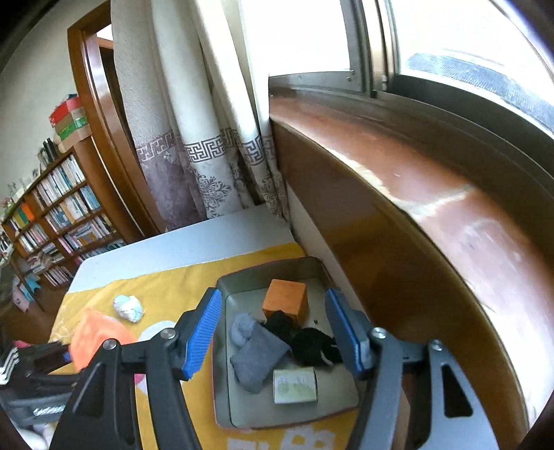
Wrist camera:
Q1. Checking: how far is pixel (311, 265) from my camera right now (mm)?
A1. 341 millimetres

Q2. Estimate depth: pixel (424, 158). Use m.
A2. 0.131 metres

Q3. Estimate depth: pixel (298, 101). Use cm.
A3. 38.7 centimetres

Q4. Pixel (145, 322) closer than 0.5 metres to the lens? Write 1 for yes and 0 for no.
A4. 1

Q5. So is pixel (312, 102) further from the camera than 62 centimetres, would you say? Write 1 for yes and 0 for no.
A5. 0

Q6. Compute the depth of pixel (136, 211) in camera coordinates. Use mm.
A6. 1449 millimetres

